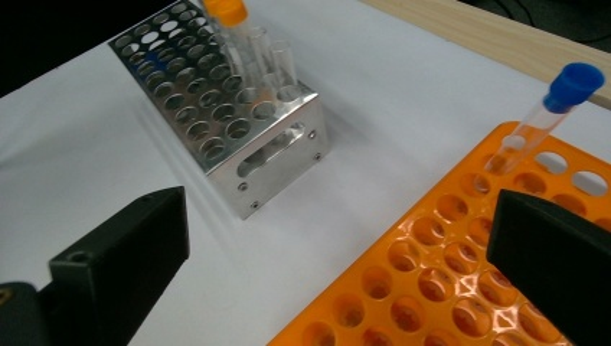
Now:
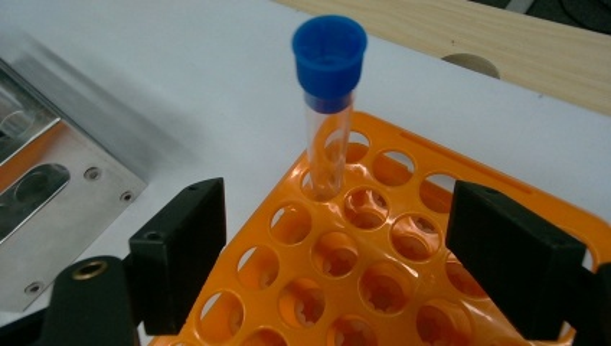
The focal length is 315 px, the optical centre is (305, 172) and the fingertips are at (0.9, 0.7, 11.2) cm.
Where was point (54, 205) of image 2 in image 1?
[288, 151]
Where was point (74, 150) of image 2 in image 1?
[313, 116]
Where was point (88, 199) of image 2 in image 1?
[302, 152]
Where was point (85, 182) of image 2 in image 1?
[307, 139]
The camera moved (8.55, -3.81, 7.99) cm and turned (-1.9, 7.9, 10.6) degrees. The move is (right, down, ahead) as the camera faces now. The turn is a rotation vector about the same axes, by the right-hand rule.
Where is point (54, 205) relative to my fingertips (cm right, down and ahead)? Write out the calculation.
Same point in image 1: (288, 151)
Lens distortion: small
Without the rotation = (288, 151) rotated by (1.9, -7.9, -10.6) degrees = (239, 148)
Parallax in x = 239 - 54 = 185 px
Pixels from centre = 239 - 305 = -66 px
Depth = (focal length * move right - pixels from centre * move ahead) / parallax = (315 * 8.55 - (-66) * 7.99) / 185 = (2693.25 - (-527.34)) / 185 = 3220.59 / 185 = 17.4 cm
Right of the camera ~ -14.1 cm
Down from the camera ~ 1.8 cm
From the fingertips = (right, down, depth) - fingertips = (-14.1, 1.8, 17.4) - (0.9, 0.7, 11.2) = (-15.0, 1.1, 6.2) cm
Between the fingers? no
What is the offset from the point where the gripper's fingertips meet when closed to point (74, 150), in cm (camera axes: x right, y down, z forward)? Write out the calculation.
Same point in image 1: (313, 116)
Lens distortion: small
Without the rotation = (313, 116) rotated by (1.9, -7.9, -10.6) degrees = (258, 108)
Parallax in x = 258 - 74 = 184 px
Pixels from centre = 258 - 305 = -47 px
Depth = (focal length * move right - pixels from centre * move ahead) / parallax = (315 * 8.55 - (-47) * 7.99) / 184 = (2693.25 - (-375.53)) / 184 = 3068.78 / 184 = 16.7 cm
Right of the camera ~ -12.4 cm
Down from the camera ~ -1.2 cm
From the fingertips = (right, down, depth) - fingertips = (-12.4, -1.2, 16.7) - (0.9, 0.7, 11.2) = (-13.3, -1.9, 5.5) cm
Between the fingers? no
